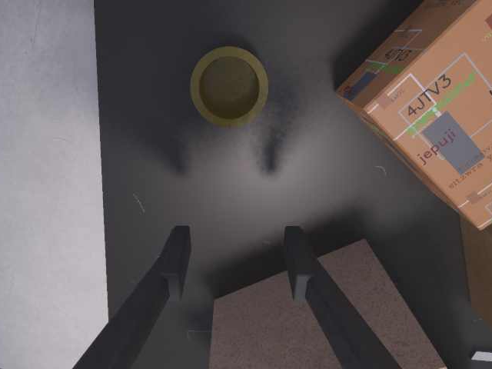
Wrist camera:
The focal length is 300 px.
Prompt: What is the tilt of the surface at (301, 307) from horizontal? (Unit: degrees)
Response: 90

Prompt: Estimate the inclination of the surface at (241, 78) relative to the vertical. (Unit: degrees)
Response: 90

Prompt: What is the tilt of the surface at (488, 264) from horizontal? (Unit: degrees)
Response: 90

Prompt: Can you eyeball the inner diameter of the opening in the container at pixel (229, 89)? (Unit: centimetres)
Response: 3

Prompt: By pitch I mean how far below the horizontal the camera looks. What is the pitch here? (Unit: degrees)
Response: 64

